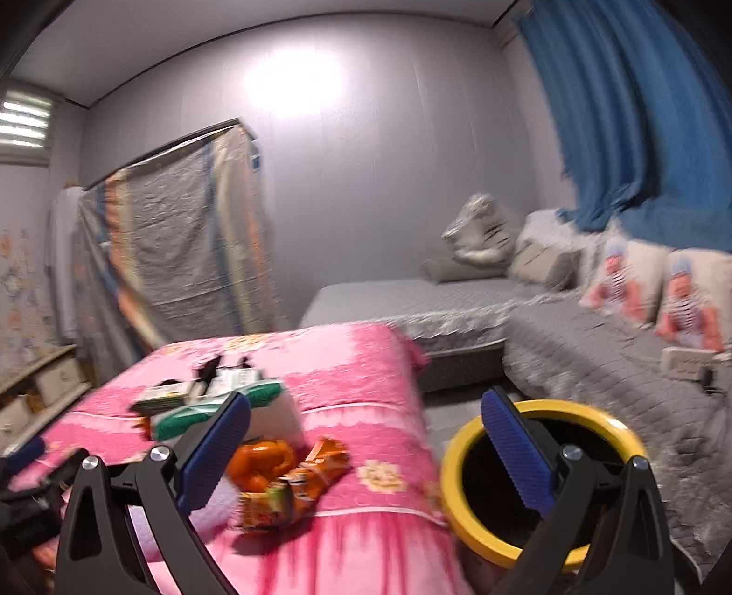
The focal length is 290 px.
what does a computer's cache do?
It keeps recently or often used data close at hand so it can be read faster.
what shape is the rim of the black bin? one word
Round
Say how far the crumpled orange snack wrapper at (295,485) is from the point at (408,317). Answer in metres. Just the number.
1.03
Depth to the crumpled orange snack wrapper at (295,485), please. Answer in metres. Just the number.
0.20
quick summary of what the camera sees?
A room with a pink-covered surface holding snack packets and other items, a yellow-rimmed bin, a grey bed and sofa, and a blue curtain, with gripper jaws in the foreground.
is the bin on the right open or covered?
open, no lid on
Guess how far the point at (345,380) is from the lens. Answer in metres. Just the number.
0.45
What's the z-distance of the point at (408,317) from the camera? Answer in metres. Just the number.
1.20
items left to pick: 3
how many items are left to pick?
3 items
